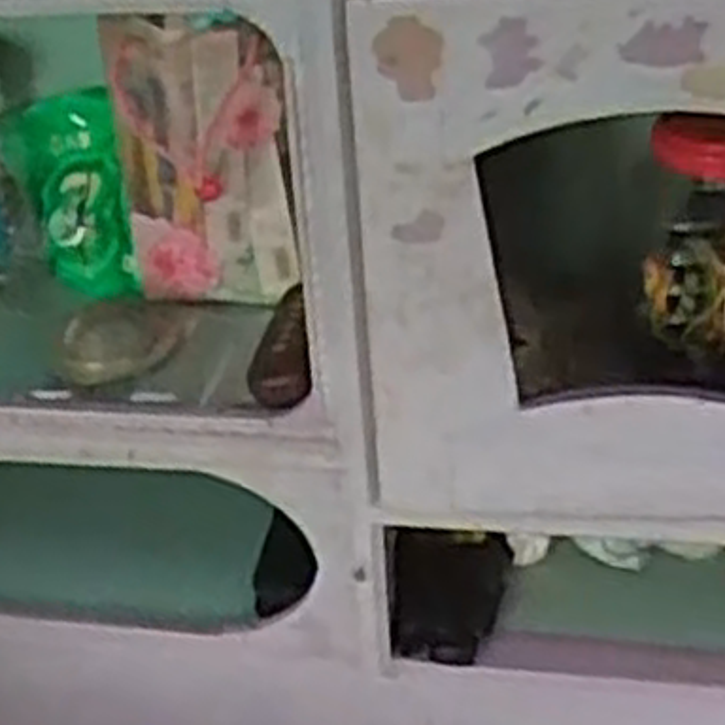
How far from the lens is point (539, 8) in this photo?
0.790 meters

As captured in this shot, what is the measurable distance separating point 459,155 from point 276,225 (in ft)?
0.893

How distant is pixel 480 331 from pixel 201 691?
0.422 meters

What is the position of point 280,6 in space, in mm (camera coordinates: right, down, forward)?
(-47, -208, 808)

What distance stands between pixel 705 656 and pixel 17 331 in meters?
0.598

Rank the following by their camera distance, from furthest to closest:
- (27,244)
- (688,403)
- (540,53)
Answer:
1. (27,244)
2. (688,403)
3. (540,53)

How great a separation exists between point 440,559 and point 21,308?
0.401m

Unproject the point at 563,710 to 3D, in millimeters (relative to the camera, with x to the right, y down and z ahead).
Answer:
(150, 262, 1105)

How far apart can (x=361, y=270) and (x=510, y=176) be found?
0.662 ft

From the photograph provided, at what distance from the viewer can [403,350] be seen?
3.014ft

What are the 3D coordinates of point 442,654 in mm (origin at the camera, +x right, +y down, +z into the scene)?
(59, 220, 1096)

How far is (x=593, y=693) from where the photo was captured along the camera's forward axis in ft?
3.578

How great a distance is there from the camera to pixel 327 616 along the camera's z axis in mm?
1091

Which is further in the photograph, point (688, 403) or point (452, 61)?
point (688, 403)

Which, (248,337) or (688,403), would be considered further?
(248,337)

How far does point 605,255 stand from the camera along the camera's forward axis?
3.586 feet

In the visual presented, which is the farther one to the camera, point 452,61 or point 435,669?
point 435,669

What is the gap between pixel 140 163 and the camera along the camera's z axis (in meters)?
1.041

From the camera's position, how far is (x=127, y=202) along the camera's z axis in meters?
1.098

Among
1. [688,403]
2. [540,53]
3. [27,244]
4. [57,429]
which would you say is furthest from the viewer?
[27,244]

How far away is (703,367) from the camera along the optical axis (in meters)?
1.089

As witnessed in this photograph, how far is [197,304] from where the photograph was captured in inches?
44.35

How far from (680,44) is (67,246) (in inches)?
21.61
